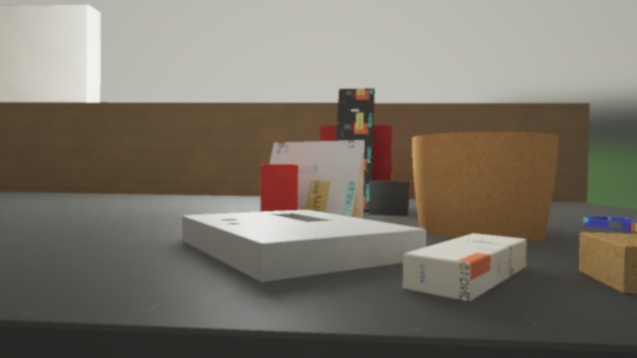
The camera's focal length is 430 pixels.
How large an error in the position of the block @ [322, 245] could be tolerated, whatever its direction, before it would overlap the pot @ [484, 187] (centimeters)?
9

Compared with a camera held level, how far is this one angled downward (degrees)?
1

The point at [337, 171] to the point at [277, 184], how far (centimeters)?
9

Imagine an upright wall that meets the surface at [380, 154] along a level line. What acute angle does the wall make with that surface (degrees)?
0

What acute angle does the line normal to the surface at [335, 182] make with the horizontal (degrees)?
18

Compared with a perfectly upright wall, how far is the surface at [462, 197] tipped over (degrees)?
7

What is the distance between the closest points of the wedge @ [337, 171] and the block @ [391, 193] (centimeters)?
5

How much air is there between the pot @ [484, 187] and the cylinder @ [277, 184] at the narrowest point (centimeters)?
15

